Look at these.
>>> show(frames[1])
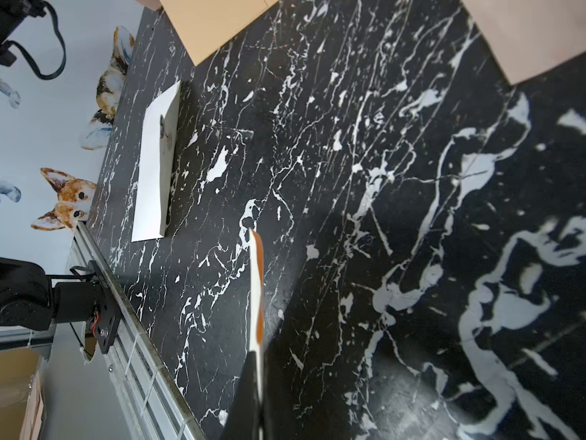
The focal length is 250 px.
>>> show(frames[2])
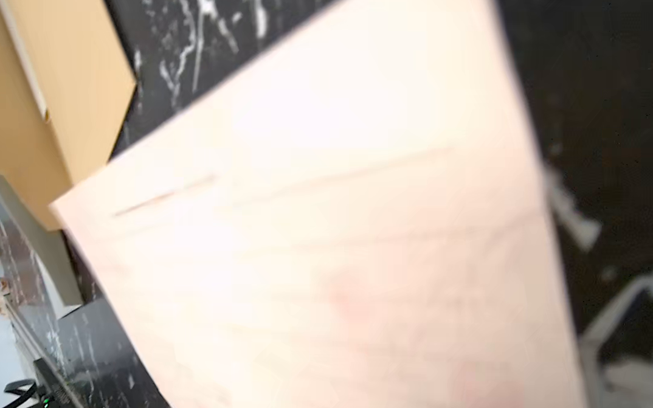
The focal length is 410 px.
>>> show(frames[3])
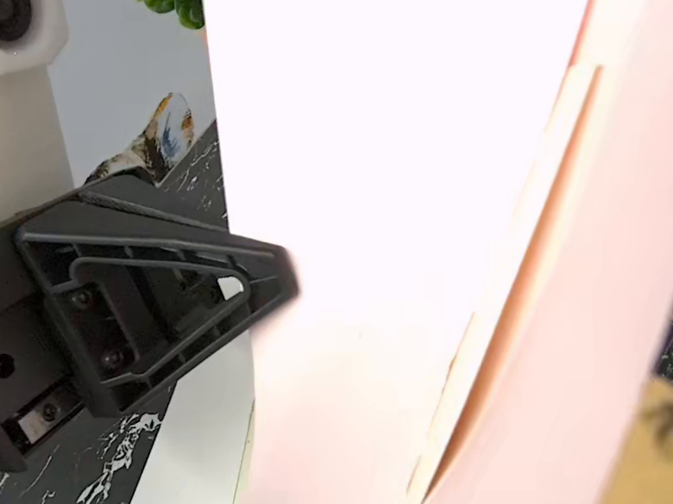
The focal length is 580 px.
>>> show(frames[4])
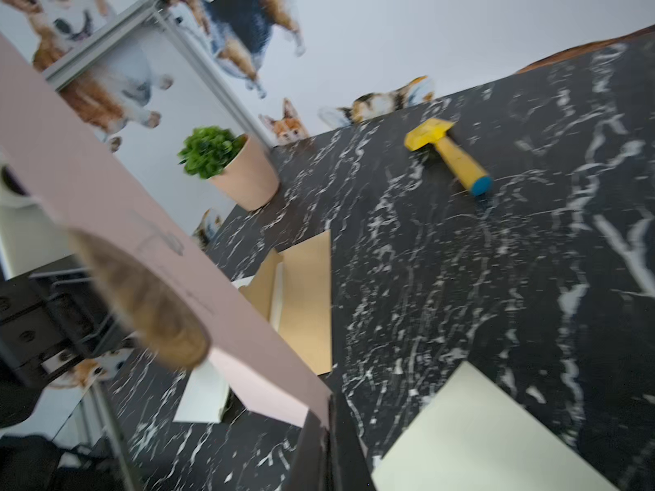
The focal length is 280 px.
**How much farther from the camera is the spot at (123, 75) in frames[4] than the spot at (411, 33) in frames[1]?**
480 millimetres.

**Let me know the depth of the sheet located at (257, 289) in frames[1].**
99 millimetres.

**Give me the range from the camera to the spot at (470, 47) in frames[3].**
116 millimetres.

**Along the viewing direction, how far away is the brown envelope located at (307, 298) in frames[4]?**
394 millimetres.

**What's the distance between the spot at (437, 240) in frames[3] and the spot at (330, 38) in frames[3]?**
64 millimetres.

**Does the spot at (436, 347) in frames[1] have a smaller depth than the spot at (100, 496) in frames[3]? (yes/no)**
Yes.

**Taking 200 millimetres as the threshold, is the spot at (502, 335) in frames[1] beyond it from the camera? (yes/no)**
No.

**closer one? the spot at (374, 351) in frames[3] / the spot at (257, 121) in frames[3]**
The spot at (374, 351) in frames[3].

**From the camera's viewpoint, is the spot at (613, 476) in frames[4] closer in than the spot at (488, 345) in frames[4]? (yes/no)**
Yes.

